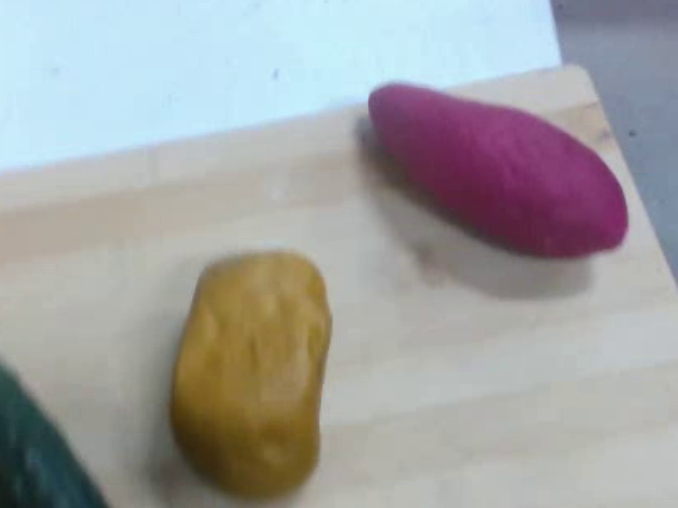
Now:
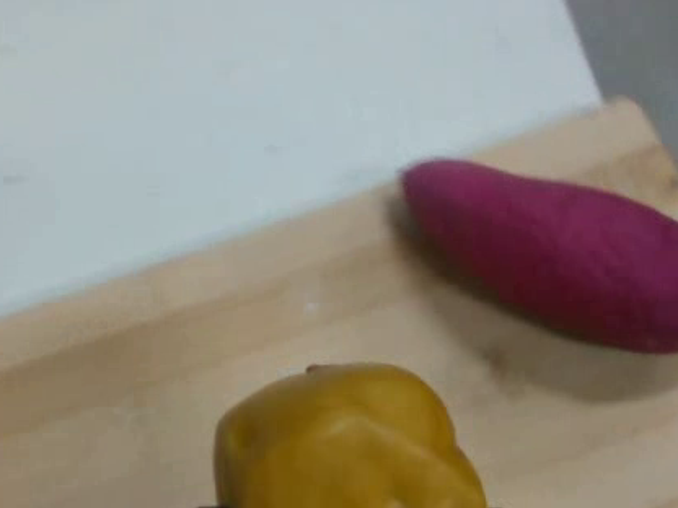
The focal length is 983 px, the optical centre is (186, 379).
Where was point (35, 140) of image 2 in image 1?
[76, 41]
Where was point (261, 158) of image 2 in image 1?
[262, 79]
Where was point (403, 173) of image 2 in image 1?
[370, 93]
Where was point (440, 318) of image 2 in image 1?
[384, 215]
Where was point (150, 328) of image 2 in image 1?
[140, 192]
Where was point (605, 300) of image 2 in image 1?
[510, 198]
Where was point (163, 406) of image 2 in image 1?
[139, 254]
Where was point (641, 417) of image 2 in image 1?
[539, 315]
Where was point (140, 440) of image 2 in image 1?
[115, 278]
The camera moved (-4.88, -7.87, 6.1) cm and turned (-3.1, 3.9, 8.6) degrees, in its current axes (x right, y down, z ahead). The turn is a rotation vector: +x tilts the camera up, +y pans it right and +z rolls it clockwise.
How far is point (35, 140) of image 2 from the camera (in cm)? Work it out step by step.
Same point in image 1: (76, 41)
Lens distortion: small
Corrected for the turn = (76, 41) rotated by (3.1, -3.9, -8.6) degrees = (-50, 2)
Disparity in y = 2 − 140 = -138 px
Pixels from centre = 2 − 379 = -377 px
Depth = (focal length × move down − pixels from centre × move ahead) ÷ disparity = (983 × (-7.87) − (-377) × 6.1) ÷ (-138) = (-7736.21 − (-2299.7)) ÷ (-138) = -5436.51 ÷ (-138) = 39.4 cm
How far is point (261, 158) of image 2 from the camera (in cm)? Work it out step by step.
Same point in image 1: (262, 79)
Lens distortion: small
Corrected for the turn = (262, 79) rotated by (3.1, -3.9, -8.6) degrees = (145, 17)
Disparity in y = 17 − 158 = -141 px
Pixels from centre = 17 − 379 = -362 px
Depth = (focal length × move down − pixels from centre × move ahead) ÷ disparity = (983 × (-7.87) − (-362) × 6.1) ÷ (-141) = (-7736.21 − (-2208.2)) ÷ (-141) = -5528.01 ÷ (-141) = 39.2 cm
